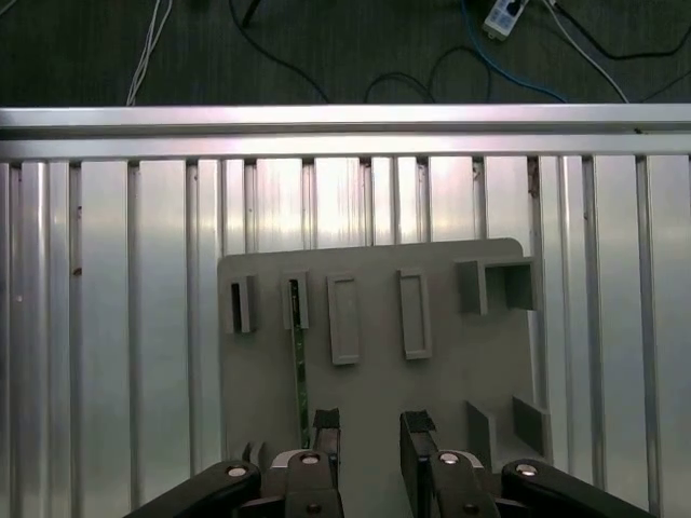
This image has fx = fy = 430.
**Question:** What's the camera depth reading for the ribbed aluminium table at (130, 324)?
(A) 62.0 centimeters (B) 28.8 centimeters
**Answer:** B

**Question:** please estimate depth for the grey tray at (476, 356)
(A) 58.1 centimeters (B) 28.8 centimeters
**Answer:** B

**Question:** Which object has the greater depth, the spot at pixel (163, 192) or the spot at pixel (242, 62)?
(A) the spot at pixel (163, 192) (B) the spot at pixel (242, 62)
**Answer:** B

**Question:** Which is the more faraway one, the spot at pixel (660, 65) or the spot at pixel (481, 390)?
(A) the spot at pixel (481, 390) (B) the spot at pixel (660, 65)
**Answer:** B

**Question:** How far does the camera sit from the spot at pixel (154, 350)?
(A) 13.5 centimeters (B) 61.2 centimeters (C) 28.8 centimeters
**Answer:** C

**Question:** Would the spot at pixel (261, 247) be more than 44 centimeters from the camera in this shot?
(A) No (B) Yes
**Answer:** A

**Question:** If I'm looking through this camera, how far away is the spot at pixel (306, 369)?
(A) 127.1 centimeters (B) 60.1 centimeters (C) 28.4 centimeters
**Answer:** C

